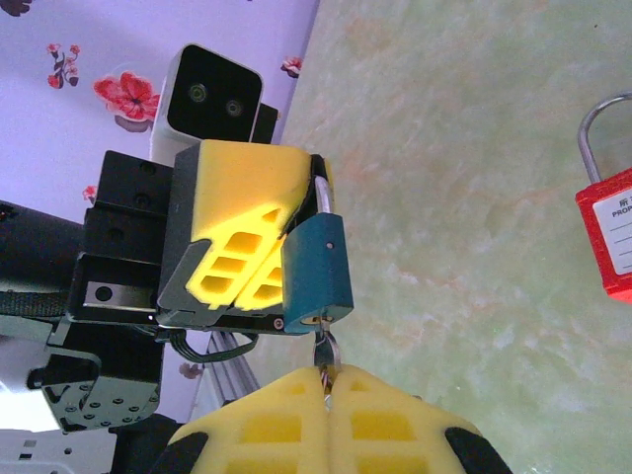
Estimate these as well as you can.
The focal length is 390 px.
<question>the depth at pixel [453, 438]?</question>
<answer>6.1 centimeters</answer>
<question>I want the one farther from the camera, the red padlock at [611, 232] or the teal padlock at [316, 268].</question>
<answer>the red padlock</answer>
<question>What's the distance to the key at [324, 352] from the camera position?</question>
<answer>9.1 centimeters</answer>
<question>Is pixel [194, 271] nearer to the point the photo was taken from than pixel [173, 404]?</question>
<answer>yes</answer>
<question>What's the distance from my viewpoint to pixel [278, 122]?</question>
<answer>69.9 centimeters</answer>
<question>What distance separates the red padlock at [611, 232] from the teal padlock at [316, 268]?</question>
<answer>12.1 centimeters</answer>
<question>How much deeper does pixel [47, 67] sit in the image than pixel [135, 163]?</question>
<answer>38.9 centimeters</answer>
